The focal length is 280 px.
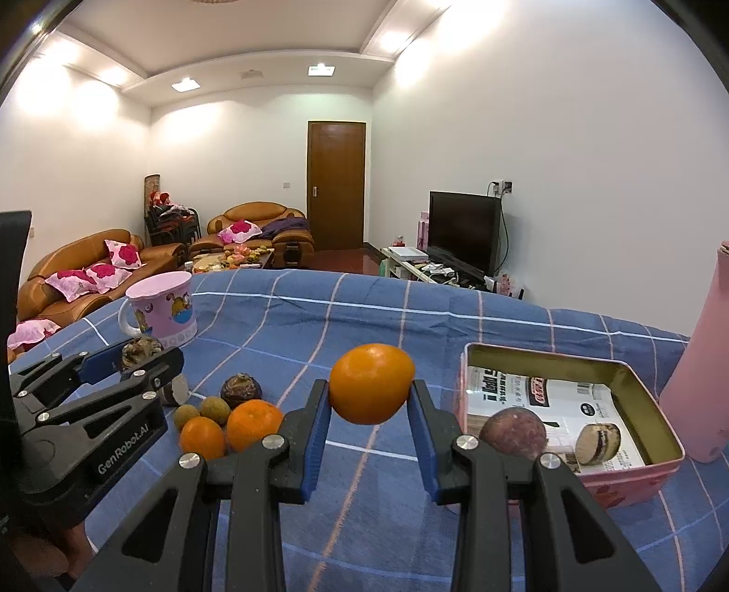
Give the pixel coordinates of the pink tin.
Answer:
[641,477]

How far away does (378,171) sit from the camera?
3782mm

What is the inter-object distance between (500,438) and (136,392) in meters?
0.205

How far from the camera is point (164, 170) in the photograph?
3.271 m

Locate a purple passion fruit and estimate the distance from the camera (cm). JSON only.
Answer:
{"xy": [513, 433], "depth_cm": 14.5}

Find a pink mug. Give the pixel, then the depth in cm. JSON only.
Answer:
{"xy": [163, 308], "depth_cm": 28.5}

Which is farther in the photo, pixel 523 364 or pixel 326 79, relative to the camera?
pixel 326 79

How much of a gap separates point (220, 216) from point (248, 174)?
30.98 inches

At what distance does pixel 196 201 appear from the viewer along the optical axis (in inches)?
141.32

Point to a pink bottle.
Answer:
(701,390)

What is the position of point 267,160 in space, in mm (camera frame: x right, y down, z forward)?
(-1441, -2049, 3729)

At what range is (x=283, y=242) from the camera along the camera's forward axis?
3136mm

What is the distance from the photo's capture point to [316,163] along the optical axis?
3947mm

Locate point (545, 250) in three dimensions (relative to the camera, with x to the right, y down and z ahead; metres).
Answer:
(0.897, -0.242, 1.198)

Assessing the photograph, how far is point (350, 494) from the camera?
0.488 feet

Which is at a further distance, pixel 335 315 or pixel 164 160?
pixel 164 160

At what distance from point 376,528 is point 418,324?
21.7cm

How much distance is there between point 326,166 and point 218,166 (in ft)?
5.466

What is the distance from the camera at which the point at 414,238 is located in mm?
2760

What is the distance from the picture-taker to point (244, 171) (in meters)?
3.683

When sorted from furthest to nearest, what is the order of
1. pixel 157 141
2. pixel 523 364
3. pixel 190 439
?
pixel 157 141 > pixel 523 364 > pixel 190 439
